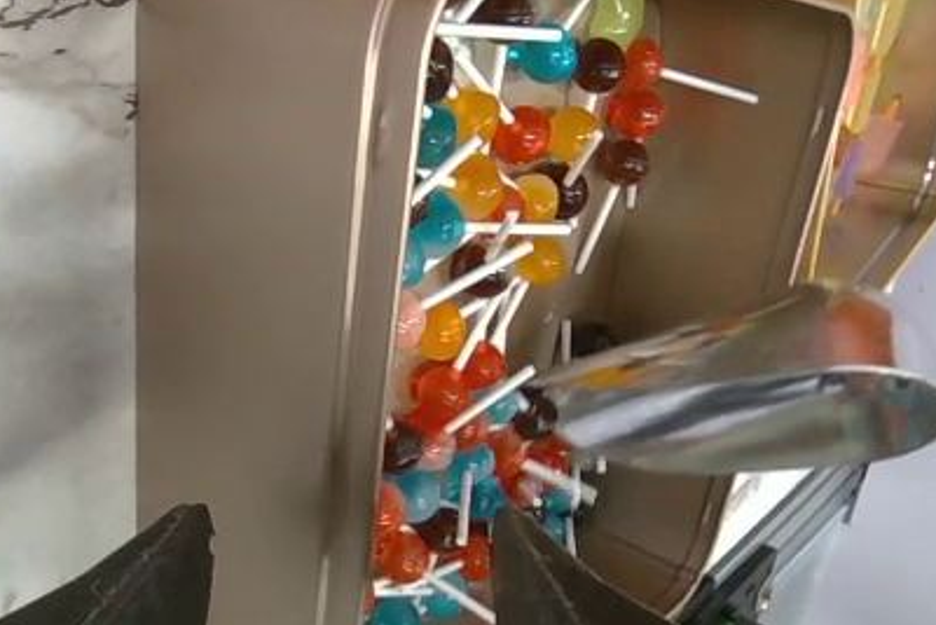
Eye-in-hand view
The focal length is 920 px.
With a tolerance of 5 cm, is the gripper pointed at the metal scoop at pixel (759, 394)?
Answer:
no
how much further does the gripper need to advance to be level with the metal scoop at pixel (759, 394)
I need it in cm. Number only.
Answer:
5.3
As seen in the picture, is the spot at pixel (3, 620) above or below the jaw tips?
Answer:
below
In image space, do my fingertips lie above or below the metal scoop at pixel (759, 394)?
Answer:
below
